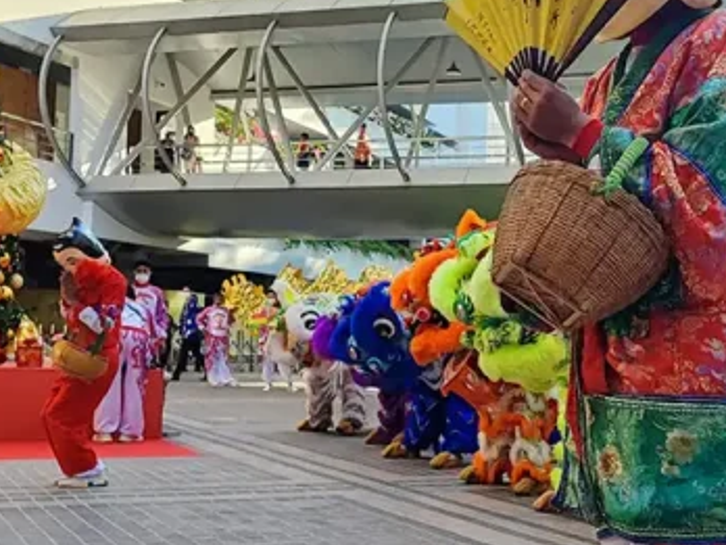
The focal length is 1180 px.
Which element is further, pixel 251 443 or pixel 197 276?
pixel 197 276

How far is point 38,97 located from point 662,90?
821 inches

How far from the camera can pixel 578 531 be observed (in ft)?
21.0

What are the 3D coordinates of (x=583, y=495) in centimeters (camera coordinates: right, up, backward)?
(47, -48, -250)

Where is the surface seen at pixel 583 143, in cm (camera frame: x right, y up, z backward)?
(45, 27, -239)

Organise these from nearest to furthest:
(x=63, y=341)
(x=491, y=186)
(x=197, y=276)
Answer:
(x=63, y=341) < (x=491, y=186) < (x=197, y=276)

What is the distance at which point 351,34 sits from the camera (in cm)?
2135

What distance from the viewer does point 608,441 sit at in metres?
2.38

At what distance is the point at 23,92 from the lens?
23.0 metres

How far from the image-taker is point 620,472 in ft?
7.61

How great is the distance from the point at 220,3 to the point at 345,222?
205 inches

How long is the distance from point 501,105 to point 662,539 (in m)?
19.4

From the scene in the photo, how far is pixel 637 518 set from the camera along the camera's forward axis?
227 centimetres

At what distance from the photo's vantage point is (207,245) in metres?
27.7

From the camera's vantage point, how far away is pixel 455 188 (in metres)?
20.8

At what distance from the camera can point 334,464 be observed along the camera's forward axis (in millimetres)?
9435

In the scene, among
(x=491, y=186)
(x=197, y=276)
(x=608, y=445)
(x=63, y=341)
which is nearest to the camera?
(x=608, y=445)

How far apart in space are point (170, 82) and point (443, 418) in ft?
58.7

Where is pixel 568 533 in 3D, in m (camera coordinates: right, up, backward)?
(1.12, -1.42, -6.34)

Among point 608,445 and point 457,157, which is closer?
point 608,445

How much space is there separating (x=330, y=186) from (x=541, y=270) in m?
19.0

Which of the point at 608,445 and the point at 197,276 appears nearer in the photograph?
the point at 608,445

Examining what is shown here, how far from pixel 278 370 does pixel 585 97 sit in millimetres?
19727
